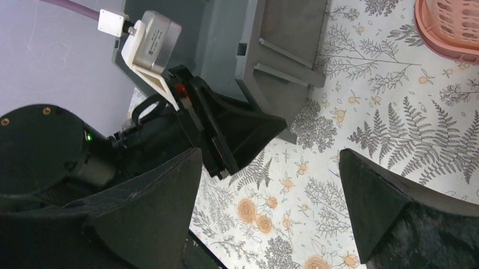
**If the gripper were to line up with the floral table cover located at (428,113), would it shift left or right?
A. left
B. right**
B

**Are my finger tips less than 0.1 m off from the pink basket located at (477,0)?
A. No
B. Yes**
A

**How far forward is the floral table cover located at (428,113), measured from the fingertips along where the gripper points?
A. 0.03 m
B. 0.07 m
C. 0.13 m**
C

